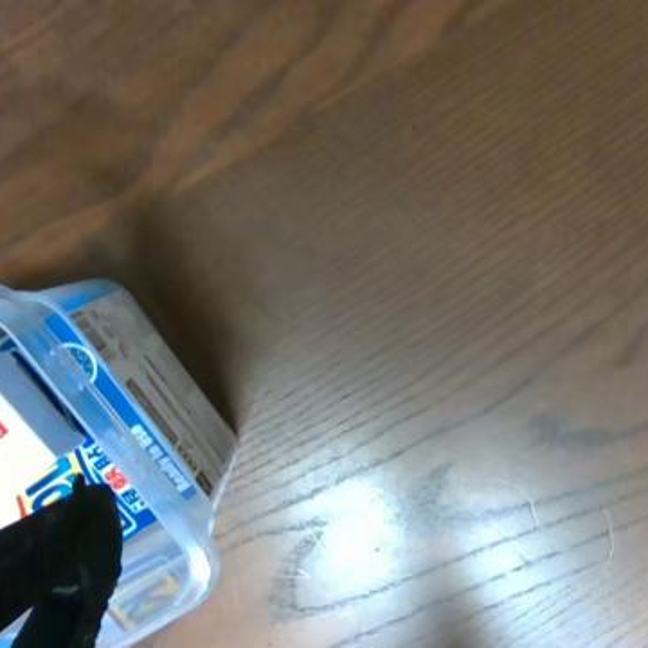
Counting only the direction the gripper points, the container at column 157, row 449 is ahead of the jaw tips by 0.106 metres.
To line up with the container, the gripper must shift left.
